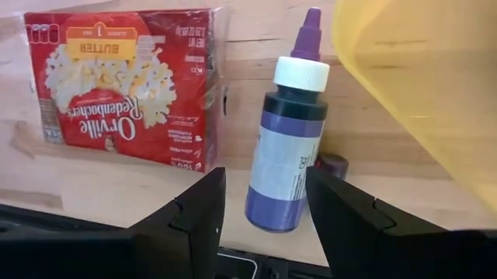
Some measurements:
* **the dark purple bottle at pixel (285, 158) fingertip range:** 0.03 m.
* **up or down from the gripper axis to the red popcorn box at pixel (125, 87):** Up.
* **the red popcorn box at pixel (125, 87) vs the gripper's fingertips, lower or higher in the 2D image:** Higher.
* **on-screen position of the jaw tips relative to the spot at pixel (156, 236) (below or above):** Above.
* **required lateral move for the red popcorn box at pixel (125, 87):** Left.
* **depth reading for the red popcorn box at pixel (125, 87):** 0.17 m.
